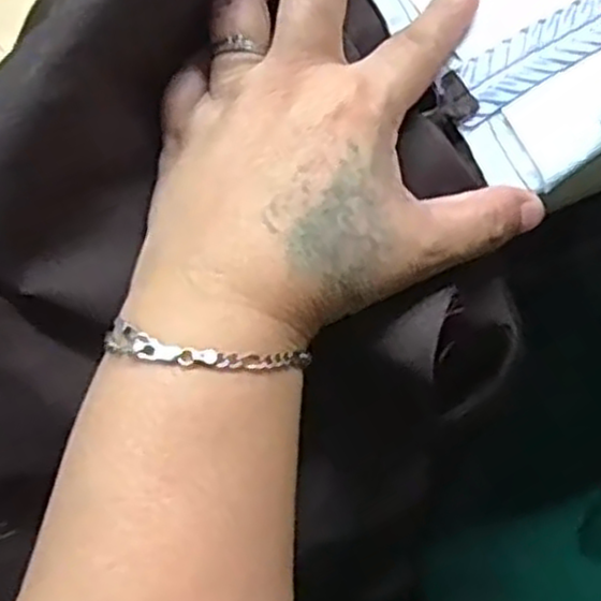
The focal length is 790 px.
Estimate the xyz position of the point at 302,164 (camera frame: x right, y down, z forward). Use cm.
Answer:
(0.0, -3.8, 21.6)

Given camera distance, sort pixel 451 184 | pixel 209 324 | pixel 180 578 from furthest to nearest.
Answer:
pixel 451 184 > pixel 209 324 > pixel 180 578

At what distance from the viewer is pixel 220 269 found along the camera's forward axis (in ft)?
0.678

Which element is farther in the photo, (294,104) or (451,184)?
(451,184)

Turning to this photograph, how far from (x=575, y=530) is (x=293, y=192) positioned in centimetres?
26.4

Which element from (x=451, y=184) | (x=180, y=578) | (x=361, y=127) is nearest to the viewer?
(x=180, y=578)

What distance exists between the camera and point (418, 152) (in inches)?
9.70

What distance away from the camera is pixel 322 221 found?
212mm

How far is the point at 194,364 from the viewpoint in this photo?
0.195m

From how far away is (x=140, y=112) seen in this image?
23.6 cm

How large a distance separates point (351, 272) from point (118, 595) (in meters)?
0.096

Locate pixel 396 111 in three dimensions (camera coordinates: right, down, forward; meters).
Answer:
(0.029, -0.056, 0.231)

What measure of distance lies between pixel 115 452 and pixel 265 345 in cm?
4.4

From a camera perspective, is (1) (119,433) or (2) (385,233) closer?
(1) (119,433)

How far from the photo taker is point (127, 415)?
0.194 metres

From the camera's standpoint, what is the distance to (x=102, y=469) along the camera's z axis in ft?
0.633

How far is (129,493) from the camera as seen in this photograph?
0.613 feet

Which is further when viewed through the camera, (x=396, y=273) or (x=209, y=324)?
(x=396, y=273)

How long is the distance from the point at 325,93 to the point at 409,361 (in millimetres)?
82

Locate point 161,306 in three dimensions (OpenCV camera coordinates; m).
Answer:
(-0.036, 0.001, 0.206)

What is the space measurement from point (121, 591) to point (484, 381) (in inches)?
5.31

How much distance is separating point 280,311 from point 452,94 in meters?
0.101

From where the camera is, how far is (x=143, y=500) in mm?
186
